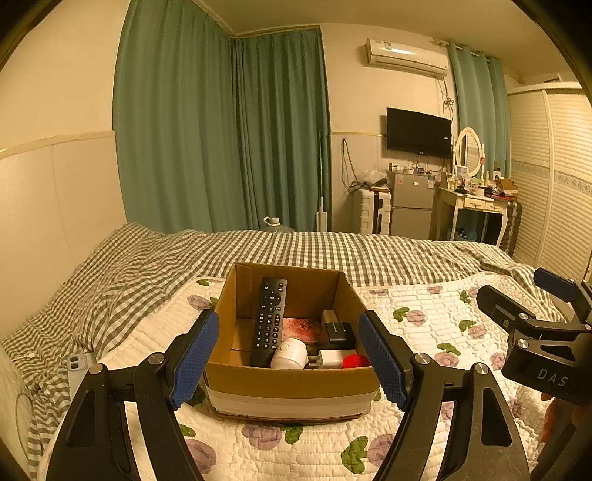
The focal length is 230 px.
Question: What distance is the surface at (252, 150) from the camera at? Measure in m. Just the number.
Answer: 2.17

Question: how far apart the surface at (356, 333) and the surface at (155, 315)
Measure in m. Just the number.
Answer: 0.30

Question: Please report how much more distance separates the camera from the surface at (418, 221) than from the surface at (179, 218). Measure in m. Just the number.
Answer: 0.46

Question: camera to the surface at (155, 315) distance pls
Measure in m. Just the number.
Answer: 0.31

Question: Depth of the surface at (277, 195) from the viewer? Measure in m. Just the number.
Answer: 2.34

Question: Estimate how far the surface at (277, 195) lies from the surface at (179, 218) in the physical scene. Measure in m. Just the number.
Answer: 1.23

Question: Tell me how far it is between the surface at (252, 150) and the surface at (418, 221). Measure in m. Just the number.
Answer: 1.76

